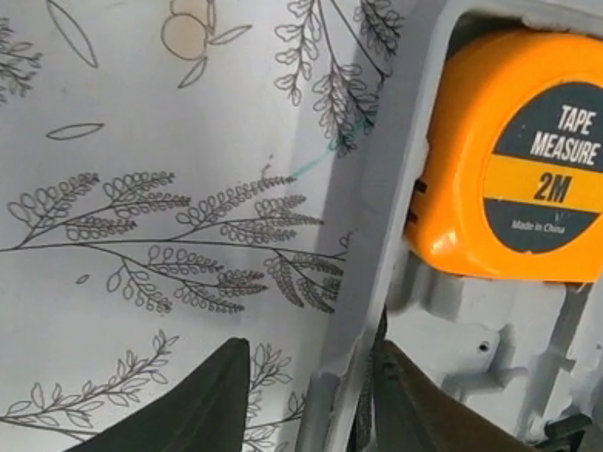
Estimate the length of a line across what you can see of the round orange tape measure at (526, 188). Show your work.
Actual size ≈ 5.3 cm
Edges: (505, 276), (564, 35)
Size in pixels = √((564 - 505)² + (276 - 35)²) = 248 px
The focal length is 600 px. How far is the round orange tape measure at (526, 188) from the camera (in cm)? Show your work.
Depth = focal length × actual size / size in pixels = 600 × 5.3 / 248 = 12.8 cm
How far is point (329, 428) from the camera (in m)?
0.16
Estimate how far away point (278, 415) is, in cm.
17.0
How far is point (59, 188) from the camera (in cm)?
12.5
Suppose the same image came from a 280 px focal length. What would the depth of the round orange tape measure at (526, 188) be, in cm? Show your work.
Depth = focal length × actual size / size in pixels = 280 × 5.3 / 248 = 6.0 cm
